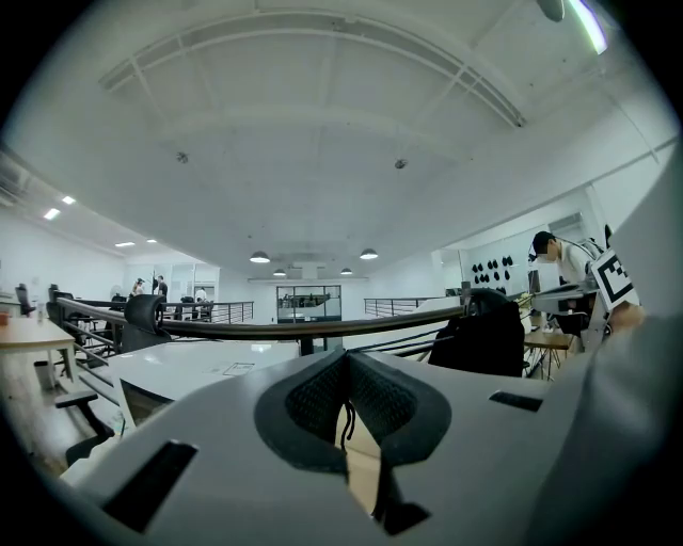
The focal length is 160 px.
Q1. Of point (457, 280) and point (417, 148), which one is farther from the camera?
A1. Point (457, 280).

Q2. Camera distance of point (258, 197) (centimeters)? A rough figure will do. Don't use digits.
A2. Three hundred seven centimetres.

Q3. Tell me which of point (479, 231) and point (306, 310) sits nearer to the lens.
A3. Point (479, 231).

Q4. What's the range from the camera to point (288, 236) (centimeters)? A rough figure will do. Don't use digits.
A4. Four hundred seventy-four centimetres.

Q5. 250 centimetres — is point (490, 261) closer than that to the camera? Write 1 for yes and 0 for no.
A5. 0

